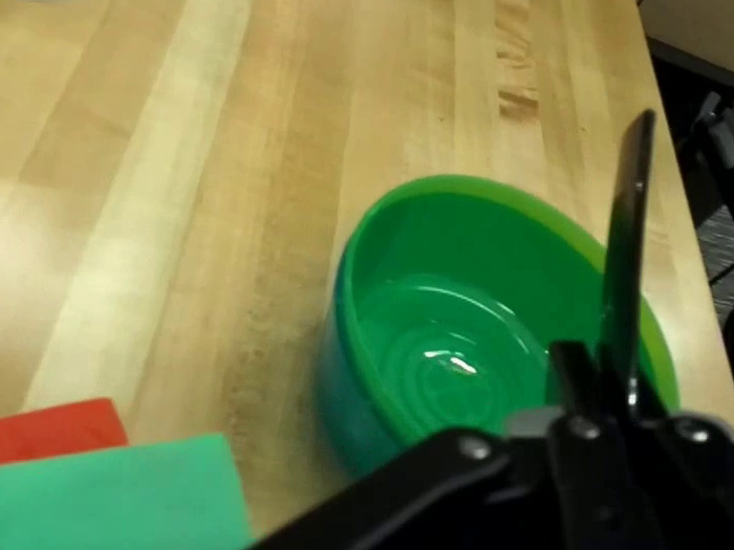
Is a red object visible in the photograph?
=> Yes
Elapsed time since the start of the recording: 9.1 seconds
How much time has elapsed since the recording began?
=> 9.1 seconds
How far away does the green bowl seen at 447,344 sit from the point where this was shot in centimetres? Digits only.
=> 28.3
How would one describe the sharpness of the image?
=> Somewhat soft and blurry
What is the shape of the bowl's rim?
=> Round
